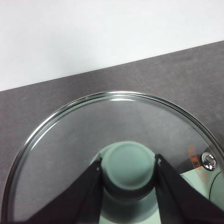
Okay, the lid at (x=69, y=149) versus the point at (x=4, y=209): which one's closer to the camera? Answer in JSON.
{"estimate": "point at (x=4, y=209)"}

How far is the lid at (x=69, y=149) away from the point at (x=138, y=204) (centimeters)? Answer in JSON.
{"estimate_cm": 7.7}

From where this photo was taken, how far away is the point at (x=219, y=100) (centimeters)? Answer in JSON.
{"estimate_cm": 49.9}

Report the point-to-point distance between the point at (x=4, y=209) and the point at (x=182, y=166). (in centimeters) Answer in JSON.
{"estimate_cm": 12.6}

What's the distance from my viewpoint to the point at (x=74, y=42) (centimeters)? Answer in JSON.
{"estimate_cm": 45.8}

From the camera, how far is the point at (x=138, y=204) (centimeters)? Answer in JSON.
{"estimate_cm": 11.3}

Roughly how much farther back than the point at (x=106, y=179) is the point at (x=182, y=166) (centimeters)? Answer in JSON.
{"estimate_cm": 5.7}

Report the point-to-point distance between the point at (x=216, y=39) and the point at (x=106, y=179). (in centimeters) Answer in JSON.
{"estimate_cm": 63.7}

